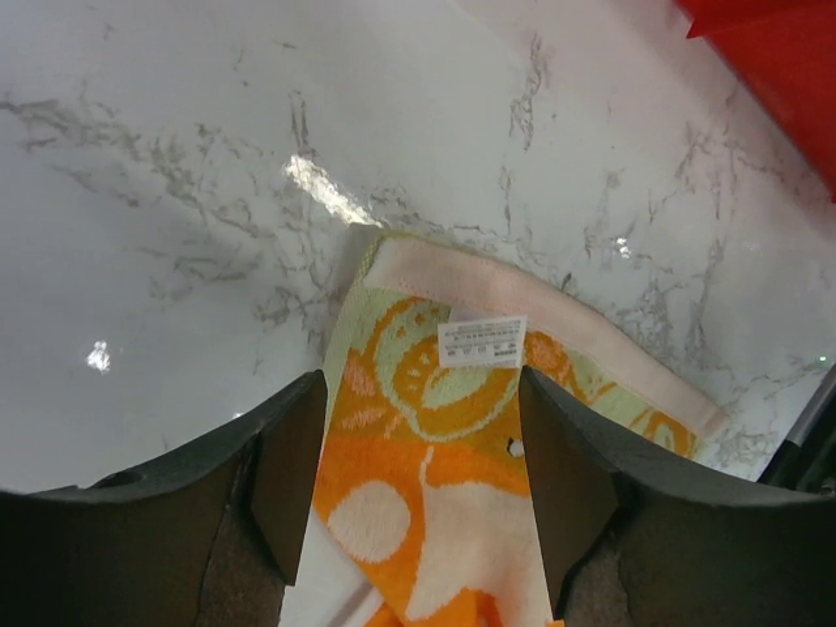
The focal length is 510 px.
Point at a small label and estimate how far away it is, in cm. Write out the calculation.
Position in the image: (491, 342)
Edge pixels: (439, 342), (523, 342)
Apparent size = 523 − 439 = 84 px
Actual size ≈ 3.0 cm
Depth = focal length × actual size ÷ apparent size = 510 × 3.0 ÷ 84 = 18.2 cm
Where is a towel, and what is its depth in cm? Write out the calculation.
Position in the image: (422, 495)
Edge pixels: (363, 572), (573, 300)
Apparent size = √((573 − 363)² + (572 − 300)²) = 344 px
Actual size ≈ 13.9 cm
Depth = focal length × actual size ÷ apparent size = 510 × 13.9 ÷ 344 = 20.6 cm
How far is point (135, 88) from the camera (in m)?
0.137
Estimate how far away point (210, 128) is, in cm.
14.8
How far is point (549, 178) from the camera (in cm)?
20.3
